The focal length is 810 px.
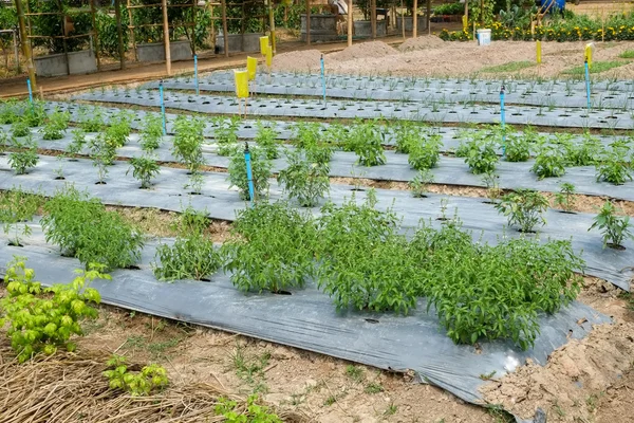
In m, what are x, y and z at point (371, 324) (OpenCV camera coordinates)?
(0.31, 0.64, 4.60)

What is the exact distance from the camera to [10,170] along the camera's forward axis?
8969 mm

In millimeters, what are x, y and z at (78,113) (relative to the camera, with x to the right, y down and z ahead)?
(-3498, -1435, 11914)

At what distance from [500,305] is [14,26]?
53.8ft

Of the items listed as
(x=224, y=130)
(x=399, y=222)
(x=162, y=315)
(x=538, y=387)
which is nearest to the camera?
(x=538, y=387)

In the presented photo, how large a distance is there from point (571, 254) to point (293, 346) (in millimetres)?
1734

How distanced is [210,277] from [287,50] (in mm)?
18216

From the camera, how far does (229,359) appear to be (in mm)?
4656

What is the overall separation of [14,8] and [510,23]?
14665 millimetres

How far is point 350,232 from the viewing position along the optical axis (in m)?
5.43

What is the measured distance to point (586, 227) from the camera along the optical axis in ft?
20.3

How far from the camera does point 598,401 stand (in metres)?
4.19

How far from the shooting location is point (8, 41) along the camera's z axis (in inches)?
814

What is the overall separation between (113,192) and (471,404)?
195 inches

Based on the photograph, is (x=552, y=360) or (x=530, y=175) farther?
(x=530, y=175)

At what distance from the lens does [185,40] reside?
832 inches

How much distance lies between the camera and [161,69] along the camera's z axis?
61.8 feet

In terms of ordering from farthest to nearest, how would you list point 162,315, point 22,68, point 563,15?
1. point 563,15
2. point 22,68
3. point 162,315

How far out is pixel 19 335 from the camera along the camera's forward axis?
432cm

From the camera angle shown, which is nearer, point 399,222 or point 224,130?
point 399,222

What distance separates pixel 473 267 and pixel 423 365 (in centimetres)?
66

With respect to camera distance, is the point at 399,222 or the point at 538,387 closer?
the point at 538,387

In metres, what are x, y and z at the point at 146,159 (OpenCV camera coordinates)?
(-1.68, -0.52, 8.00)
